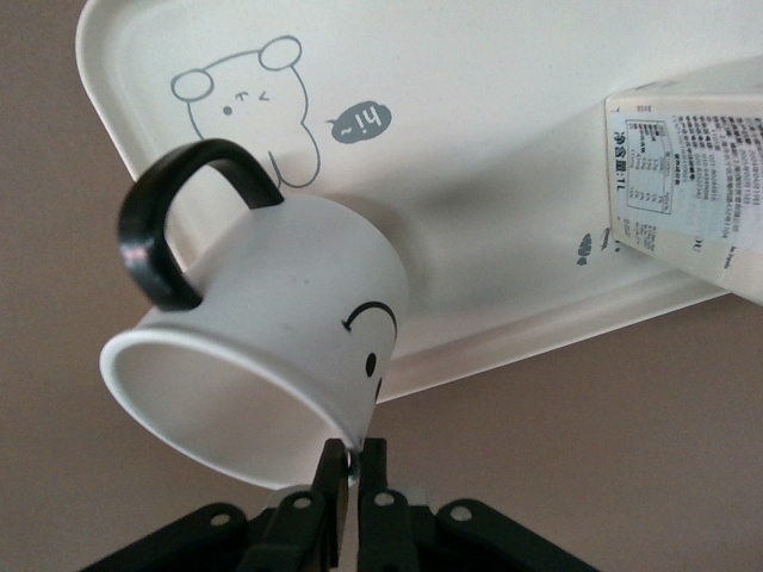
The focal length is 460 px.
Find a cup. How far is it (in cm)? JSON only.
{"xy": [275, 347], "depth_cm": 12.5}
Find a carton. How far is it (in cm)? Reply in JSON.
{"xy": [703, 179], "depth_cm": 17.1}
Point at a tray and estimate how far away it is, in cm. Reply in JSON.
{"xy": [501, 179], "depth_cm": 22.6}
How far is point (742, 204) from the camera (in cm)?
15.6
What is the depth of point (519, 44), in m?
0.20
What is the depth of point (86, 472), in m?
0.28
